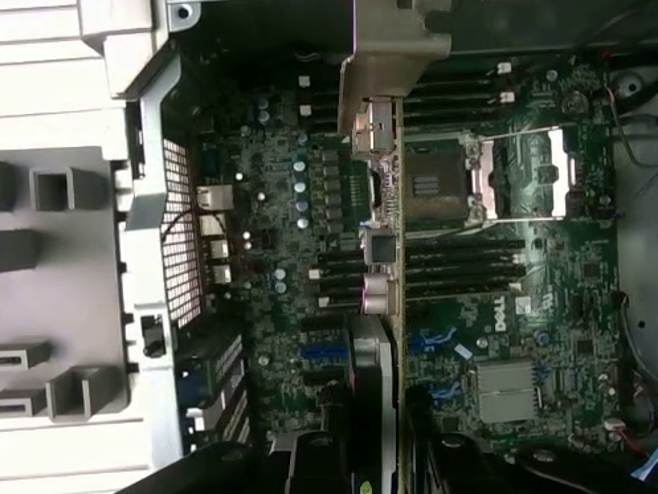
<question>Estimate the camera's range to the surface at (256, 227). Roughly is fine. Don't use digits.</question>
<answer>Three hundred eighty-five millimetres</answer>
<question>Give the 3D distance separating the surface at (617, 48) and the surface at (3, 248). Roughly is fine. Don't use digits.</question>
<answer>Four hundred fifty-six millimetres</answer>
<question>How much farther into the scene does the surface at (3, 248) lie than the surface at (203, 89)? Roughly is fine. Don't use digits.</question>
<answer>Sixty-one millimetres</answer>
